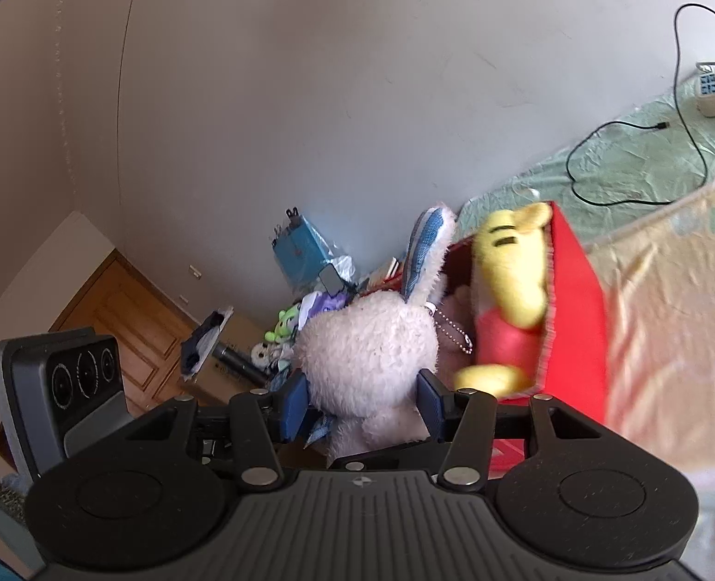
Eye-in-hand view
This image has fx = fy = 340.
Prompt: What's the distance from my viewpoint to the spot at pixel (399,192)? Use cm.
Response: The camera is 82.3cm from the spot at pixel (399,192).

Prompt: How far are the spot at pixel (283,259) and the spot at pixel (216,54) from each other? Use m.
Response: It comes to 0.704m.

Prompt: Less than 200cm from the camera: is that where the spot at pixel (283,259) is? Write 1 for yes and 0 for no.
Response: 1

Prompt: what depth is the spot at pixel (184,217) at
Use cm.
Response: 138.2cm.

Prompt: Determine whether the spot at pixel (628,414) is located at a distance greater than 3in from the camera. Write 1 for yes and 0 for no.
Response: 1

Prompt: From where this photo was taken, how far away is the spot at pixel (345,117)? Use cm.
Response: Roughly 72.6cm from the viewpoint.

